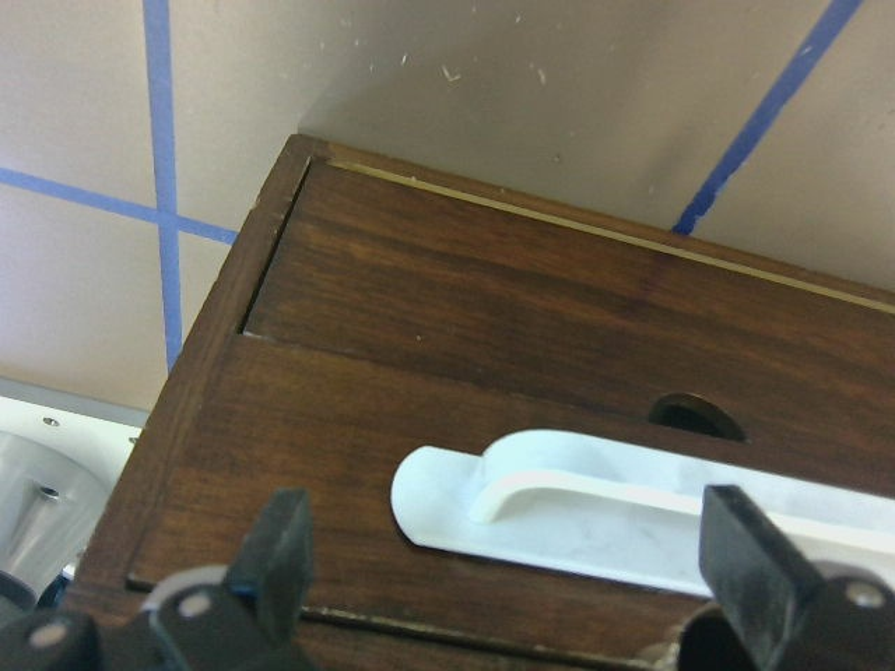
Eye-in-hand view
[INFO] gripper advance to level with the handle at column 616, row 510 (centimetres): 2.6
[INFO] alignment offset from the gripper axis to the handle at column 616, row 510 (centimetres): 3.3 to the right, 1.7 down
